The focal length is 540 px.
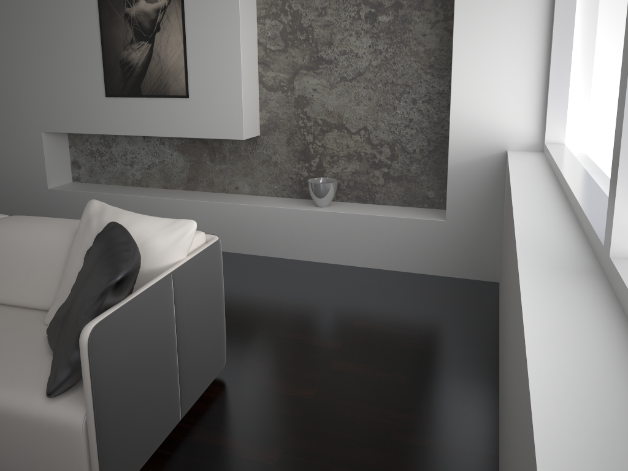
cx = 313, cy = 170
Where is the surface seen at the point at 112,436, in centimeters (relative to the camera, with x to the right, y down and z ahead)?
(-62, 82, 167)

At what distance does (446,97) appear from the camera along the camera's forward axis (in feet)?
12.1

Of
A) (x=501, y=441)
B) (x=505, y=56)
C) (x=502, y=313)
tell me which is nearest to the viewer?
(x=501, y=441)

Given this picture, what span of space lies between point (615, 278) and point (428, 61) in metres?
2.62

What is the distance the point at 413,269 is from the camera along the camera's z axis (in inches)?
145

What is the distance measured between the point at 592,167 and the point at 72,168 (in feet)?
13.6

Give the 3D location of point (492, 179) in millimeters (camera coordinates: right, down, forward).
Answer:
(1125, 55, 3411)

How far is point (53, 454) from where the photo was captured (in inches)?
65.7

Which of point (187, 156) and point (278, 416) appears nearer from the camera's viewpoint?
point (278, 416)

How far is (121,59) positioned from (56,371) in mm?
2913

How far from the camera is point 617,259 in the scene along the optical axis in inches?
51.3

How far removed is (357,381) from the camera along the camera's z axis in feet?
7.98

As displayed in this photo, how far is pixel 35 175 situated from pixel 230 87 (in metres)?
2.03

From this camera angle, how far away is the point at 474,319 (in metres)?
3.01

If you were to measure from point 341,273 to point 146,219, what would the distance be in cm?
183

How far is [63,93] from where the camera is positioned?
4358 millimetres

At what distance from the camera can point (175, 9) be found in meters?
3.90

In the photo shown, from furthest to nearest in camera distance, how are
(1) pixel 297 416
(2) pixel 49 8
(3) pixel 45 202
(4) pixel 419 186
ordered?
(3) pixel 45 202, (2) pixel 49 8, (4) pixel 419 186, (1) pixel 297 416

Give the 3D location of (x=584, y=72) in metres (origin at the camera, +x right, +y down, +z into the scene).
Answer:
(1.57, -0.57, 3.14)

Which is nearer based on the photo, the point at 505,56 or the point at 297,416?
the point at 297,416

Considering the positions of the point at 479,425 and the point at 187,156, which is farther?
the point at 187,156

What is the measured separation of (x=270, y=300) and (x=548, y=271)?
7.04 feet

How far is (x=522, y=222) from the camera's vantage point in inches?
71.9
